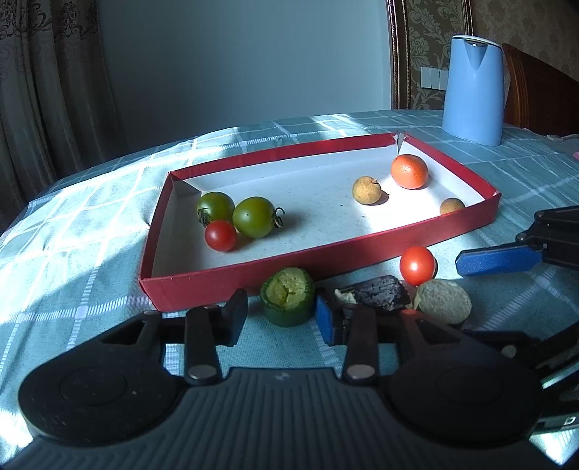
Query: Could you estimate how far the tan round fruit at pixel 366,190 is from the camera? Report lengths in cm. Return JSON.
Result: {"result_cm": 24.5}
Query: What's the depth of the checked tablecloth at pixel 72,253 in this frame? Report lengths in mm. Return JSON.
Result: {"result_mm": 234}
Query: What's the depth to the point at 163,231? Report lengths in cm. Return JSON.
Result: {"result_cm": 22.4}
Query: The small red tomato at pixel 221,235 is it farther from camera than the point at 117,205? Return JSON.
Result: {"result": false}
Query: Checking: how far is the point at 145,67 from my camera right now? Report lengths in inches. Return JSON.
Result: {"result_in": 35.7}
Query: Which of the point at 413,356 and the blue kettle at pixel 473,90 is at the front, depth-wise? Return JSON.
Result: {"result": "point at 413,356"}
